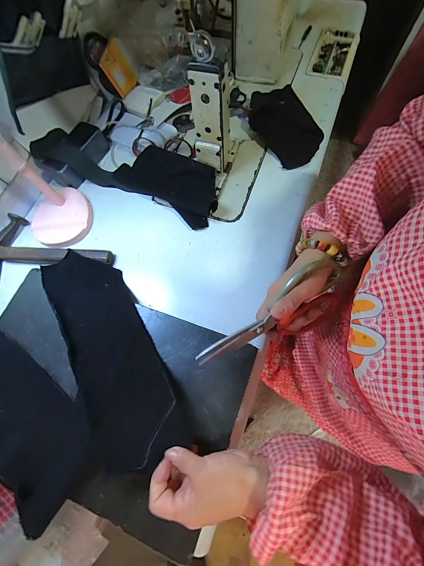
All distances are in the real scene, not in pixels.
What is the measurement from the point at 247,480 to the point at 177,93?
27.77 inches

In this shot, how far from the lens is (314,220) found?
0.289 metres

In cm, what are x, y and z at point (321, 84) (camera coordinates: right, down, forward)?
(24.7, -44.7, 53.6)

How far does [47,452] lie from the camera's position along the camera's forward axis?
0.943ft

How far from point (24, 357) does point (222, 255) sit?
0.344 metres

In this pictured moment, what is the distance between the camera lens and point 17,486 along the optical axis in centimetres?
27.8

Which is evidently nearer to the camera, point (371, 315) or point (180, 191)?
point (371, 315)

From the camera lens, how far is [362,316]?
0.759 feet

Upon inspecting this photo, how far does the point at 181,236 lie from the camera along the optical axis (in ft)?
1.400

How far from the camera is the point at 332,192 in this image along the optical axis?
0.954ft

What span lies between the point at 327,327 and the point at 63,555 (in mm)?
477

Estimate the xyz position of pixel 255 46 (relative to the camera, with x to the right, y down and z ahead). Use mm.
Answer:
(88, -482, 486)

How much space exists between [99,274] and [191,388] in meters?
0.238

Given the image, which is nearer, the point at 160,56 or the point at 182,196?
the point at 182,196

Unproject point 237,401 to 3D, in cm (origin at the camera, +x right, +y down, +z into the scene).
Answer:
(3.4, 15.8, 30.6)

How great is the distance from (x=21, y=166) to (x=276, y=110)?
1.591 ft

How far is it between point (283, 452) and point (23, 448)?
0.328 metres

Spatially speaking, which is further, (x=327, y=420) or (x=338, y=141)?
(x=338, y=141)

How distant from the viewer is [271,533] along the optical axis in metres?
0.184

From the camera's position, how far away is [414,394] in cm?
17.5

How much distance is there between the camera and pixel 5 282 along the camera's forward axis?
413mm

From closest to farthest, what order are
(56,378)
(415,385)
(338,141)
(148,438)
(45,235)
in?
(415,385), (148,438), (56,378), (45,235), (338,141)

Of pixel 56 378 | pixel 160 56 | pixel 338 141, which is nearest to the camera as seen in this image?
pixel 56 378
